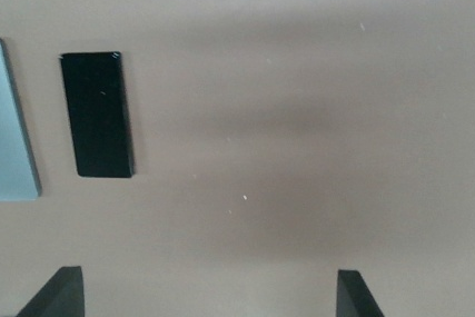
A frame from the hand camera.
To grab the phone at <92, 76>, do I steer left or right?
left

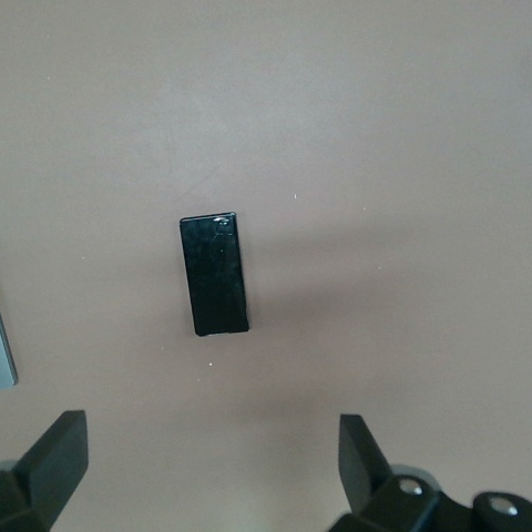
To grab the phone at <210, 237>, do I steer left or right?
left

